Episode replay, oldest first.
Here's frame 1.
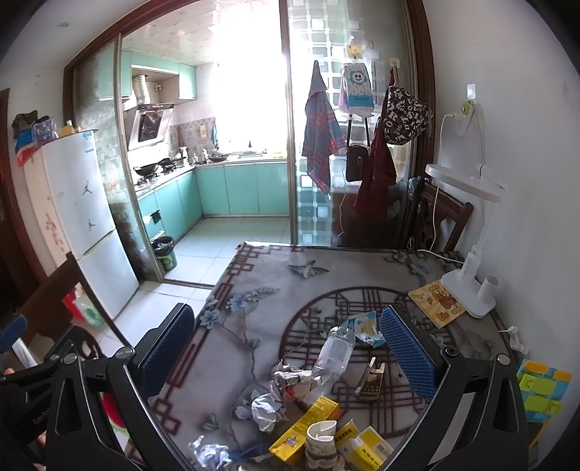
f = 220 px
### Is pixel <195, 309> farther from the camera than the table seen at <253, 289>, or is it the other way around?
Pixel <195, 309> sits farther back.

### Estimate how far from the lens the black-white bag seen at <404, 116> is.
Its depth is about 774 millimeters.

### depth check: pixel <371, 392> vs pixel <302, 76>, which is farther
It would be pixel <302, 76>.

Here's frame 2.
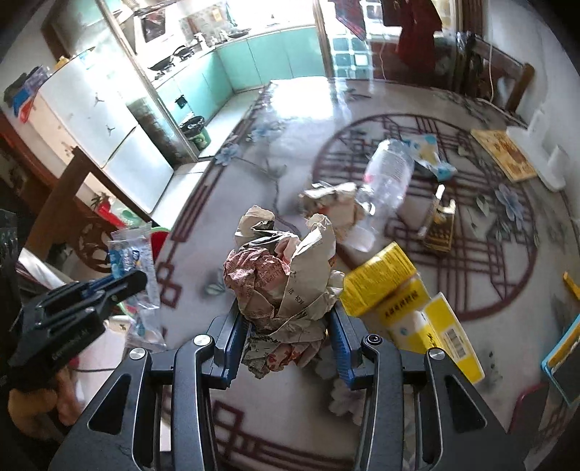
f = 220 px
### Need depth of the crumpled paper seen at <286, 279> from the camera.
Approximately 98 millimeters.

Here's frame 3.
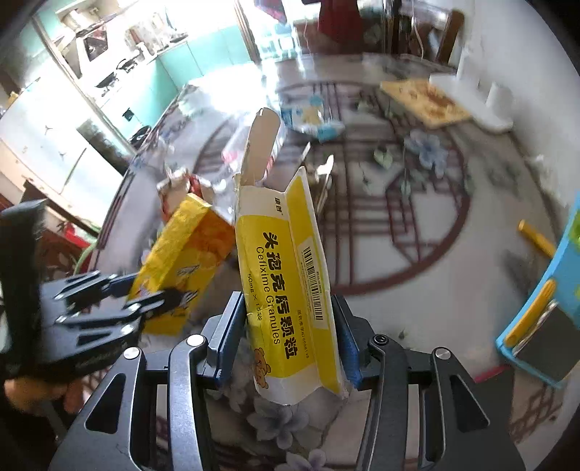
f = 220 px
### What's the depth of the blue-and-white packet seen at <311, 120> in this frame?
309 millimeters.

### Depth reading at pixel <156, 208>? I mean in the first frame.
Looks like 2011 millimeters.

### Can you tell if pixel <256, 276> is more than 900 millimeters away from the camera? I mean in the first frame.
No

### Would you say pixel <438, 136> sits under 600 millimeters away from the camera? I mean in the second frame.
Yes

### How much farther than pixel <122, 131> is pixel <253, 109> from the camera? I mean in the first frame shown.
Roughly 1544 millimeters farther from the camera.

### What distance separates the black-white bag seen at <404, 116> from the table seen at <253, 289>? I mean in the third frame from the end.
roughly 932 millimeters

